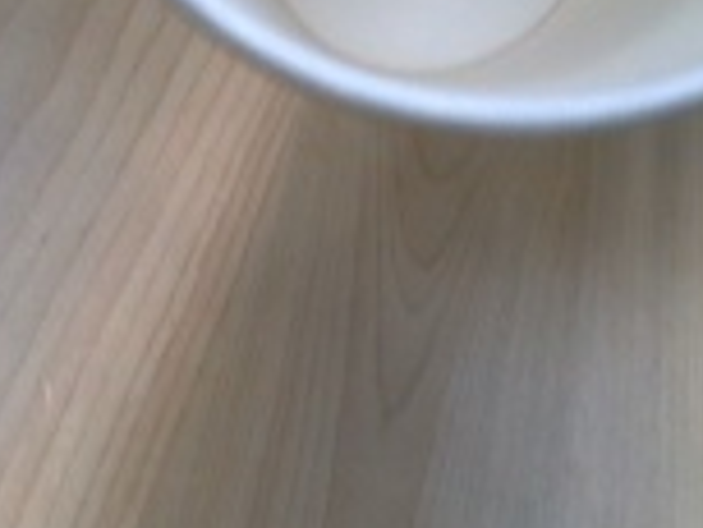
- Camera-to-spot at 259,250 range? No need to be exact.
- ~262 millimetres.
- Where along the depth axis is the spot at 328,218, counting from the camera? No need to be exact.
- ~275 millimetres.
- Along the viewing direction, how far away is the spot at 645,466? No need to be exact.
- ~272 millimetres.
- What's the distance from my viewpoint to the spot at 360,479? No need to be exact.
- ~241 millimetres.
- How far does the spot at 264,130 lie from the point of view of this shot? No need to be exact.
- ~282 millimetres.
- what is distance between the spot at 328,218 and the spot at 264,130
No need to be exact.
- ~32 millimetres.
